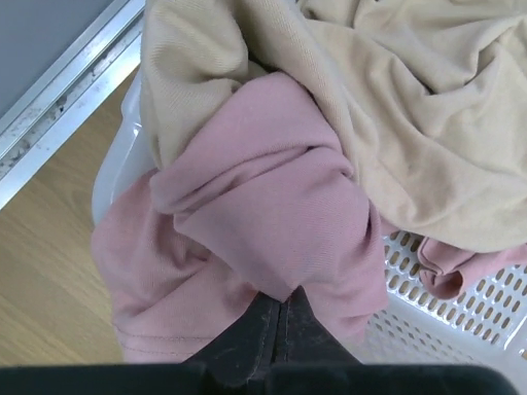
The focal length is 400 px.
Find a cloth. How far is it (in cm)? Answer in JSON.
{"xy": [259, 209], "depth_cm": 13.4}
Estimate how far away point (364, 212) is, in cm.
15.5
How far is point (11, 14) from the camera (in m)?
0.218
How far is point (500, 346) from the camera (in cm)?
32.3
